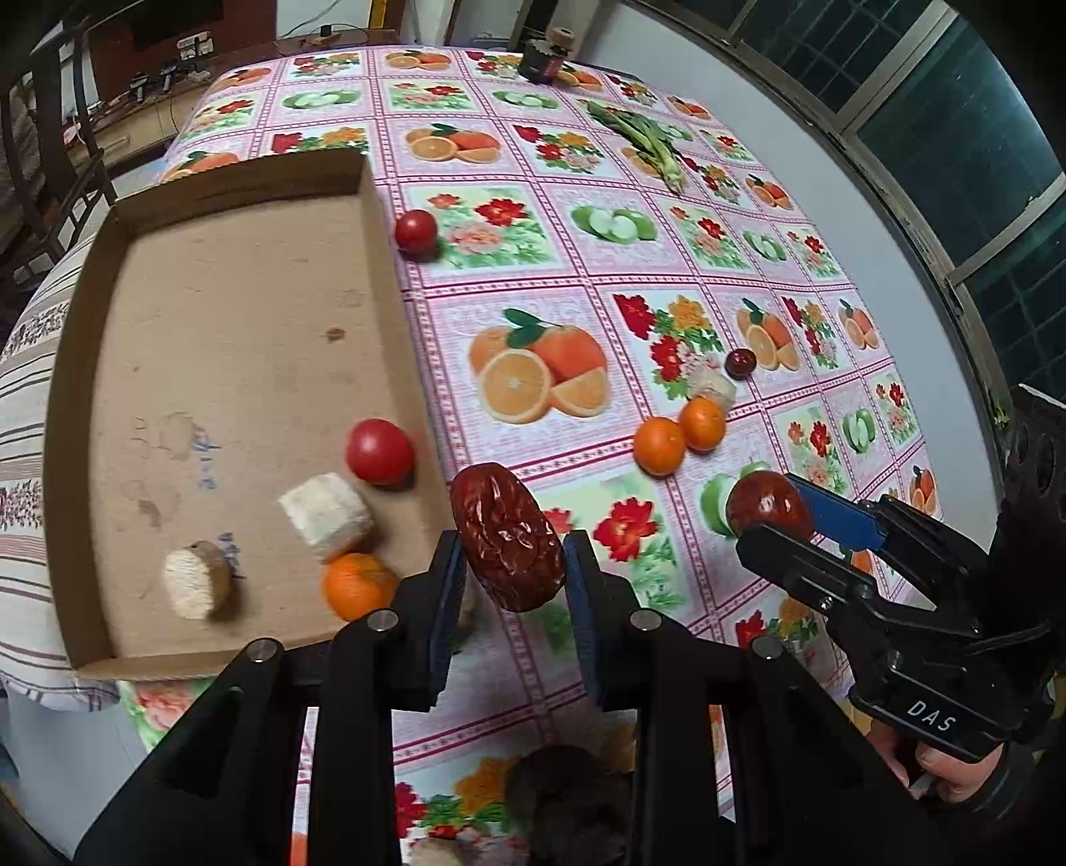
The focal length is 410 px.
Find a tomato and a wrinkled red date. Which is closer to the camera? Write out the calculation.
Tomato: at (379, 455), depth ≈ 17.7 cm
Wrinkled red date: at (512, 548), depth ≈ 10.9 cm
Depths: 10.9 < 17.7
Closer: wrinkled red date
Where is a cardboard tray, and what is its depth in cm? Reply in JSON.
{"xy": [238, 323], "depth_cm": 19.4}
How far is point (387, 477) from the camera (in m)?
0.181
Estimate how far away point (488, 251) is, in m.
0.269
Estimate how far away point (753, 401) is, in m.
0.293
